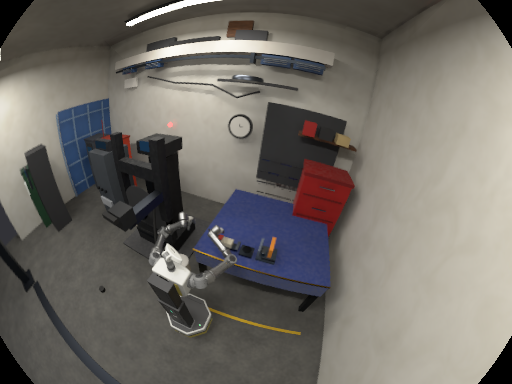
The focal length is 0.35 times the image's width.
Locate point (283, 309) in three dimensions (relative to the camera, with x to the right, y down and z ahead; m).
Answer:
(0.393, 1.679, 2.123)

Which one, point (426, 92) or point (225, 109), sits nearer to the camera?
point (426, 92)

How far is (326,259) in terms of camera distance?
197.2cm

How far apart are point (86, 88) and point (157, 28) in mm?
2499

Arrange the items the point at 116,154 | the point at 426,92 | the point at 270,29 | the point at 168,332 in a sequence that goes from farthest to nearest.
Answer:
1. the point at 270,29
2. the point at 116,154
3. the point at 168,332
4. the point at 426,92

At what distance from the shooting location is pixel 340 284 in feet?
6.589

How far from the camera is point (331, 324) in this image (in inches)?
67.74

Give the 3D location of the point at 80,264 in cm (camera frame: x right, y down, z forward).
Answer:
(-311.3, 128.6, 182.8)

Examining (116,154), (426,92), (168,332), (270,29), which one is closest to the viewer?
(426,92)

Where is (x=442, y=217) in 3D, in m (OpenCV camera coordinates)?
(1.248, 0.171, 0.699)

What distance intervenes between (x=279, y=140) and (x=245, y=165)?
913mm

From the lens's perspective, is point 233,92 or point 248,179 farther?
point 248,179

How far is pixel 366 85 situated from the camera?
2.133 meters

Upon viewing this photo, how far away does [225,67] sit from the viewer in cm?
257.2

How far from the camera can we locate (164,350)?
132.5cm

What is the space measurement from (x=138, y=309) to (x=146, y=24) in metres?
5.159

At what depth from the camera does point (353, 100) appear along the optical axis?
2.334m

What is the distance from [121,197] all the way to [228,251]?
2.514 meters

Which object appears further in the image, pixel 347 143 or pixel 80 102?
pixel 80 102

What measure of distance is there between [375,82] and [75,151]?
6.881 meters

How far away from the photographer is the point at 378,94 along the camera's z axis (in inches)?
76.83

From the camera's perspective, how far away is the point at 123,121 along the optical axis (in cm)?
366.3

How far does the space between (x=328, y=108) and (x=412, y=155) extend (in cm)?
173.9
